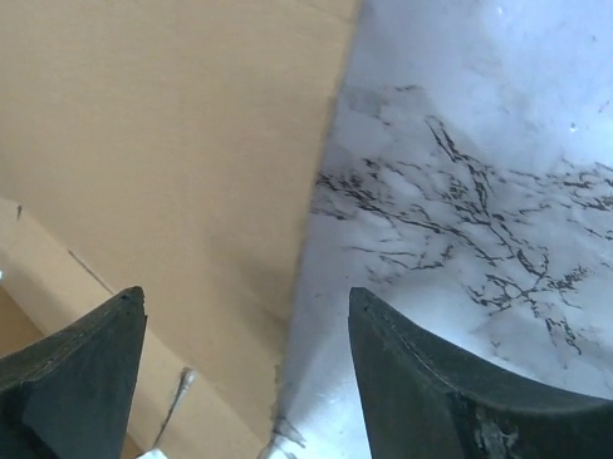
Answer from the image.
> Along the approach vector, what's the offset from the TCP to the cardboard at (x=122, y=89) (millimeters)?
About 74 millimeters.
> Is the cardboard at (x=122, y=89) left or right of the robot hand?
I'm going with left.
